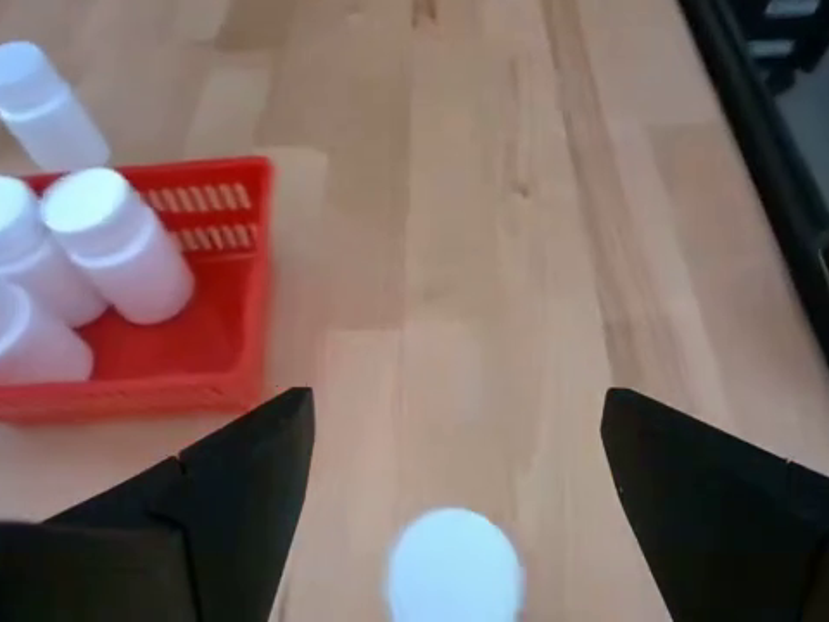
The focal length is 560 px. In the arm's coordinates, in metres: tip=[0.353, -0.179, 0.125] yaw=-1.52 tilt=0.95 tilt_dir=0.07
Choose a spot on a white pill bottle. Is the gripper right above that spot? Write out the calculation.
White pill bottle: pixel (37, 106)
Spot straight below the gripper: (430, 553)
Offset right in the image ≈ -0.201 m
Offset up in the image ≈ 0.209 m
Image right, in the arm's axes = (cos(yaw), sin(yaw)) = (cos(-1.52), sin(-1.52)) = (0.051, -0.999)
Image up, in the arm's axes = (-sin(yaw), cos(yaw)) = (0.999, 0.051)
Move = offset right × image right + offset up × image up = -0.201 × (0.051, -0.999) + 0.209 × (0.999, 0.051) = (0.199, 0.211) m
New position = tip + move = (0.353, -0.179) + (0.199, 0.211) = (0.552, 0.032) m
Length of the move = √(0.199² + 0.211²) = 0.290 m
Lined up (within 0.02 m)? 0.290 ≥ 0.02, so no
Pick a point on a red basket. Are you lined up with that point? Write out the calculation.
Red basket: pixel (206, 339)
Spot straight below the gripper: (430, 553)
Offset right in the image ≈ -0.108 m
Offset up in the image ≈ 0.102 m
Image right, in the arm's axes = (cos(yaw), sin(yaw)) = (cos(-1.52), sin(-1.52)) = (0.051, -0.999)
Image up, in the arm's axes = (-sin(yaw), cos(yaw)) = (0.999, 0.051)
Move = offset right × image right + offset up × image up = -0.108 × (0.051, -0.999) + 0.102 × (0.999, 0.051) = (0.096, 0.113) m
New position = tip + move = (0.353, -0.179) + (0.096, 0.113) = (0.449, -0.066) m
Length of the move = √(0.096² + 0.113²) = 0.148 m
Lined up (within 0.02 m)? 0.148 ≥ 0.02, so no
